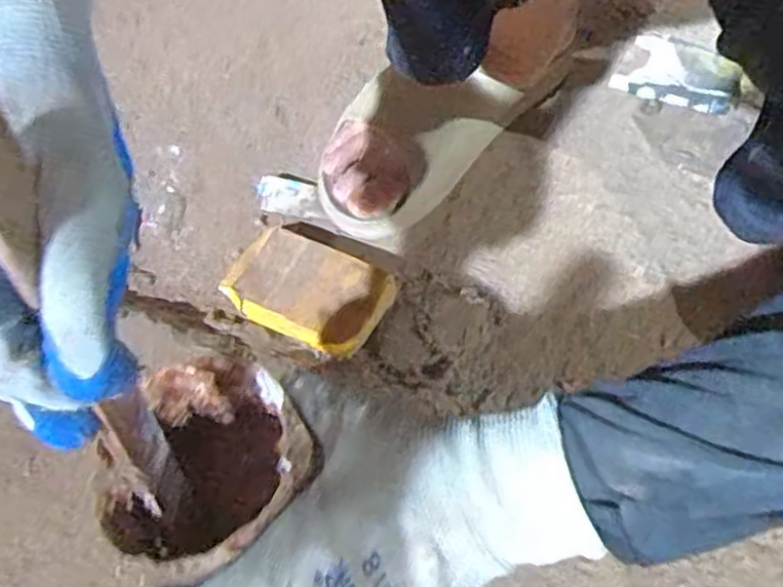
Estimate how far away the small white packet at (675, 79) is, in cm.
53.5
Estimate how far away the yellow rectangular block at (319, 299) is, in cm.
45.1
